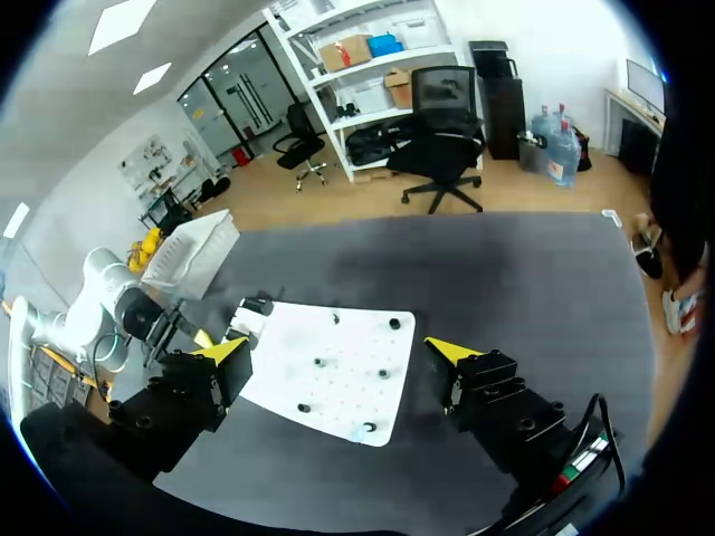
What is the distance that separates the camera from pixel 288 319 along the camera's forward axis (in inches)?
13.10

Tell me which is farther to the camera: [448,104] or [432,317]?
[448,104]

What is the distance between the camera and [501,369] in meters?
0.066

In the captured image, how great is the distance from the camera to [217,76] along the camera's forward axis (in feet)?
9.492

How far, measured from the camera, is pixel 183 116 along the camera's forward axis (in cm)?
348.8

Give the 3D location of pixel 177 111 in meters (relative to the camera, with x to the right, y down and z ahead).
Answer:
(-3.544, -3.171, 3.309)

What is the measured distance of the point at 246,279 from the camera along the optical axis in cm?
45.2

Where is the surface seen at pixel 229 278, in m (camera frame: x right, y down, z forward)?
(-0.253, 0.040, 0.479)

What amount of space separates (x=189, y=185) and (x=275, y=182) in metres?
2.651

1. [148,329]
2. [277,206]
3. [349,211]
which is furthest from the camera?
[277,206]

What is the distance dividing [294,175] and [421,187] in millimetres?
1746

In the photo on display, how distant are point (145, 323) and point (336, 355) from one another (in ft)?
0.930

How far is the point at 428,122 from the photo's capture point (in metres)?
1.339

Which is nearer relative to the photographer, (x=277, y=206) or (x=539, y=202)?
(x=539, y=202)

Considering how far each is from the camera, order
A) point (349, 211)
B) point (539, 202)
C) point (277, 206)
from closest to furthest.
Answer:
point (539, 202)
point (349, 211)
point (277, 206)

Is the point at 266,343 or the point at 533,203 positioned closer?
the point at 266,343

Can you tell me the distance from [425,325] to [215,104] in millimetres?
5129

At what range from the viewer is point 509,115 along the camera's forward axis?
1.225 meters

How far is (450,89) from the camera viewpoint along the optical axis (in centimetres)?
108.6

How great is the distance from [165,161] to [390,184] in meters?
4.416

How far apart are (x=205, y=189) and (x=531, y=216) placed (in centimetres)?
480.8

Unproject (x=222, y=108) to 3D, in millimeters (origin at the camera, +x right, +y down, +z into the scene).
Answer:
(-2352, -2942, 3448)

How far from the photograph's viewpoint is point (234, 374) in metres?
0.083
